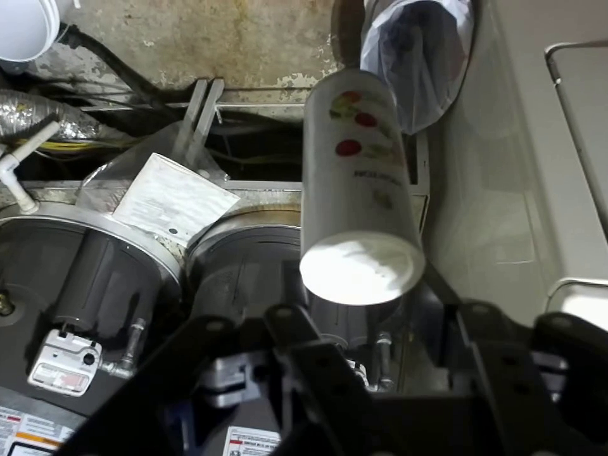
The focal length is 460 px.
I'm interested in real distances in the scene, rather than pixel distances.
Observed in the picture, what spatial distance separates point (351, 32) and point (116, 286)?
844mm

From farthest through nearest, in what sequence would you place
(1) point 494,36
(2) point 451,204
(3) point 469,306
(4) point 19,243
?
(4) point 19,243 > (2) point 451,204 > (1) point 494,36 > (3) point 469,306

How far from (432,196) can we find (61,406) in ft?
3.19

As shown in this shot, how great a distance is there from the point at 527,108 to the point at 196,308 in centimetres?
83.7

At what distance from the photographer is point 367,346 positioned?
103.5 centimetres

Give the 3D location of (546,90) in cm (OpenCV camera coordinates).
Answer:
(31.2, -17.8, 62.5)

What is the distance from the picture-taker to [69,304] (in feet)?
3.39

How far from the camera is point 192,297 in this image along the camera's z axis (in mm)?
1238

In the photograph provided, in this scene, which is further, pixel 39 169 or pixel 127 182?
pixel 39 169

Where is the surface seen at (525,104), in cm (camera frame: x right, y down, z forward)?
(28.3, -15.9, 61.9)

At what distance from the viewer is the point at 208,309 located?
1094 millimetres

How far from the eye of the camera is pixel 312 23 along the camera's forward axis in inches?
43.81

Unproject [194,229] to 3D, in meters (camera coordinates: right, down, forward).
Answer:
(-0.279, 0.004, 1.160)

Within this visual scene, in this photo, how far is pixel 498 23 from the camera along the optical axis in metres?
0.74

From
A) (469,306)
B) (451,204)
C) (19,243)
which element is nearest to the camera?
(469,306)

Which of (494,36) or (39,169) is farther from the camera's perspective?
(39,169)

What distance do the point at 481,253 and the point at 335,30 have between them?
25.61 inches

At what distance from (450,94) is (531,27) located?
0.902 ft

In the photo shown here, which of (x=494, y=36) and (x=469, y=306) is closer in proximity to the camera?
(x=469, y=306)

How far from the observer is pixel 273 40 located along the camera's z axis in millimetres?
1155

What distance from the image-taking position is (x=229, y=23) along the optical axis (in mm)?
1131

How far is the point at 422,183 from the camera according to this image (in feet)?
3.51
